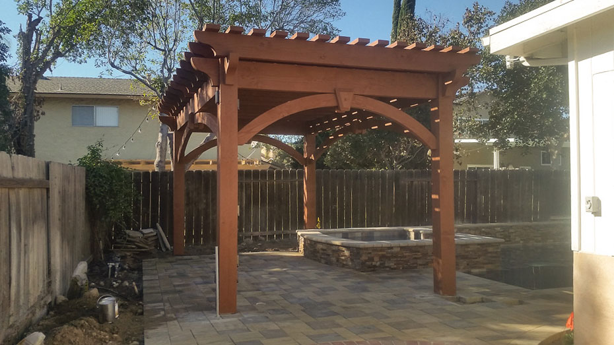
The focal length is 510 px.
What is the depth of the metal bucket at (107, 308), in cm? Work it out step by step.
Edges: (107, 294), (107, 323)
Actual size: about 32.9 cm
Size in the image = 323 - 294 = 29 px
Distance from the camera = focal length * actual size / size in the image = 510 * 32.9 / 29 = 578.6 cm
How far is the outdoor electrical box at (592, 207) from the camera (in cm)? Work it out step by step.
Edges: (594, 196), (594, 216)
Actual size: about 17.5 cm
Size in the image = 216 - 196 = 20 px
Distance from the camera = focal length * actual size / size in the image = 510 * 17.5 / 20 = 446.2 cm
